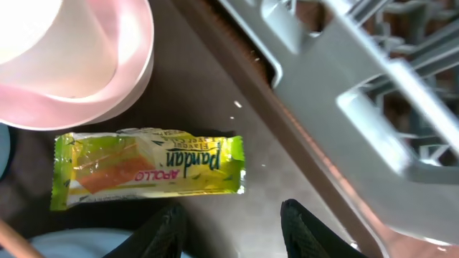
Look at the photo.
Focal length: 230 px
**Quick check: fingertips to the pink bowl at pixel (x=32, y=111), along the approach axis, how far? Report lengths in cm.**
approx. 6 centimetres

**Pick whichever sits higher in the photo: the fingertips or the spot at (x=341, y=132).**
the spot at (x=341, y=132)

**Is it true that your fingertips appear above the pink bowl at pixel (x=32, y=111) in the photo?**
no

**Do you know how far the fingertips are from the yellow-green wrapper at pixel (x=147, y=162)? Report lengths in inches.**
approx. 4 inches

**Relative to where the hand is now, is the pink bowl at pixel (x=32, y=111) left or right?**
left

